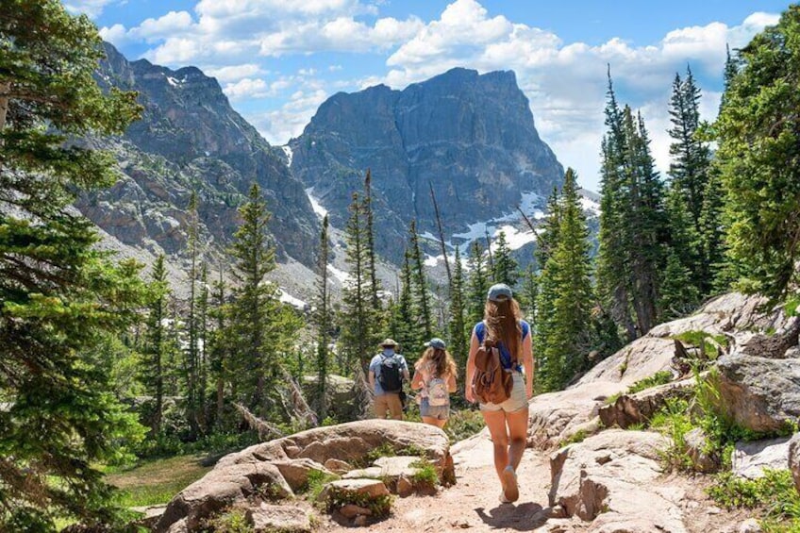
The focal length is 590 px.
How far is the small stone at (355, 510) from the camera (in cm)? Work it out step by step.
Edge pixels: (339, 510), (371, 511)
Actual size ≈ 34.9 cm
Size in pixels = sqrt((371 - 339)^2 + (511 - 510)^2) = 32 px
Distance = focal length * actual size / size in pixels = 590 * 34.9 / 32 = 643.5 cm
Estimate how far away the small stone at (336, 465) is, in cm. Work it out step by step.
Edge pixels: (324, 462), (352, 469)
Actual size ≈ 35.9 cm
Size in pixels = sqrt((352 - 324)^2 + (469 - 462)^2) = 29 px
Distance = focal length * actual size / size in pixels = 590 * 35.9 / 29 = 730.4 cm
